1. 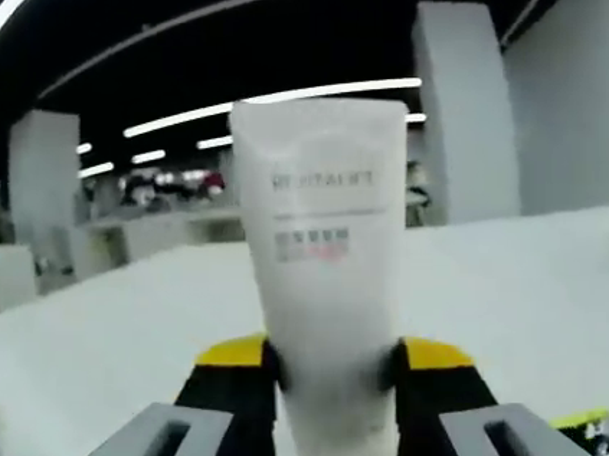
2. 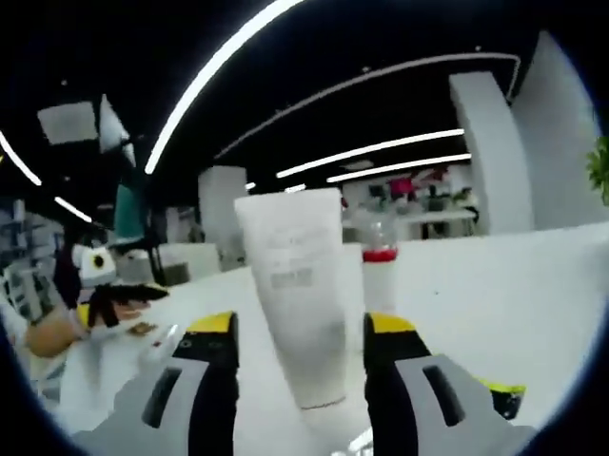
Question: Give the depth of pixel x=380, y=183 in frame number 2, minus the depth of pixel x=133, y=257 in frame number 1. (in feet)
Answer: 6.9 feet

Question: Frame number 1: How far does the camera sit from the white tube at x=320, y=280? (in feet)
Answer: About 0.3 feet

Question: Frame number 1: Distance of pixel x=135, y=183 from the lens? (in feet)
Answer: About 14.0 feet

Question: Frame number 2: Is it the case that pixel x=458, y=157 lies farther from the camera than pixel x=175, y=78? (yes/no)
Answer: Yes

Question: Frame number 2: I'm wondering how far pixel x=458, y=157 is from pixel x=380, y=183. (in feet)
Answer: About 7.4 feet

